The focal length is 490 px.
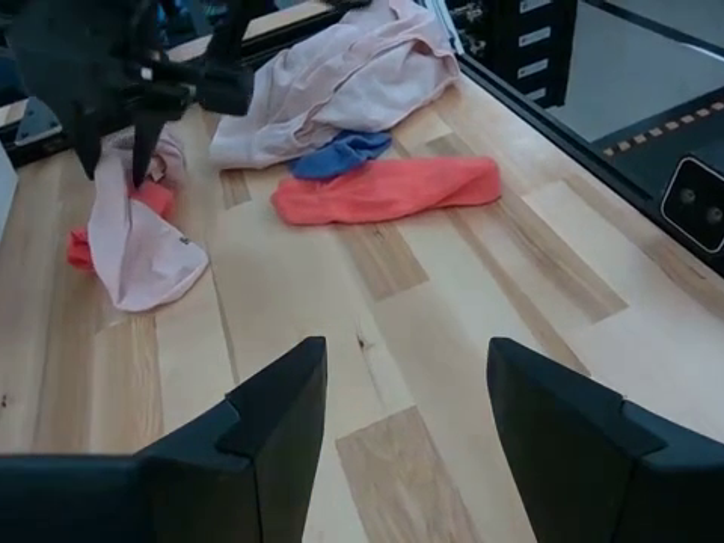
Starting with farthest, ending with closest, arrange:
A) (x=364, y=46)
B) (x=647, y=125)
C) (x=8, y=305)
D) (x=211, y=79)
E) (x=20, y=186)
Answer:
(x=647, y=125) → (x=20, y=186) → (x=364, y=46) → (x=8, y=305) → (x=211, y=79)

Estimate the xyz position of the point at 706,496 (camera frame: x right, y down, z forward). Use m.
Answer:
(0.034, 0.022, 0.046)

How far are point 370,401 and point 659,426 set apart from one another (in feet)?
0.670

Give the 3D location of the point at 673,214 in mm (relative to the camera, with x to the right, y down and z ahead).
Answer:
(180, -33, 279)

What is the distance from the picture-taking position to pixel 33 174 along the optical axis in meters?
0.505

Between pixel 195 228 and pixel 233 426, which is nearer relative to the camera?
pixel 233 426

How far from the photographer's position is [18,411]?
30.2cm

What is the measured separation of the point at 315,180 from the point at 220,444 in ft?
1.094

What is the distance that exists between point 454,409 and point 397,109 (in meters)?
0.280

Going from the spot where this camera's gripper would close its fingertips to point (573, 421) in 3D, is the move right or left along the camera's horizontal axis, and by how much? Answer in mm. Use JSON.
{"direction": "right", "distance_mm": 20}

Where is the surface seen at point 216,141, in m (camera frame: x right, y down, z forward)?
(-0.131, -0.117, 0.440)

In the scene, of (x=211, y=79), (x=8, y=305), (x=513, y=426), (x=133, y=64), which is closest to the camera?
(x=513, y=426)

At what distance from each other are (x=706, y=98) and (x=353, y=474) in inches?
75.51

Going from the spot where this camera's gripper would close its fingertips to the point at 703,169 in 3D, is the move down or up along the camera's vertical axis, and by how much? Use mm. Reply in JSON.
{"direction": "up", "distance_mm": 73}

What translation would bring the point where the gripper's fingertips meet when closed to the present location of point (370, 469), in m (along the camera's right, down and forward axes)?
(-0.007, 0.076, 0.126)

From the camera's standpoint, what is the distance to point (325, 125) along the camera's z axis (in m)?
0.424

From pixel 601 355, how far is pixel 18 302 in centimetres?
40.5

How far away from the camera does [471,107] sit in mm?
428

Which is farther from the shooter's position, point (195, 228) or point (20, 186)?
point (20, 186)

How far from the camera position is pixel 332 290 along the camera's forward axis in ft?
1.043

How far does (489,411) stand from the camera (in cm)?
24.4

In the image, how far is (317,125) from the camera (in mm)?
424

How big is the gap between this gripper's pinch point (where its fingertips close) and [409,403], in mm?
154

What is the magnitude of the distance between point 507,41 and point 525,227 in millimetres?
398

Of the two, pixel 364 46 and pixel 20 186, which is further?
pixel 20 186

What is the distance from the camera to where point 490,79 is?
1.485 ft

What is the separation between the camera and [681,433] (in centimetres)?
6.3
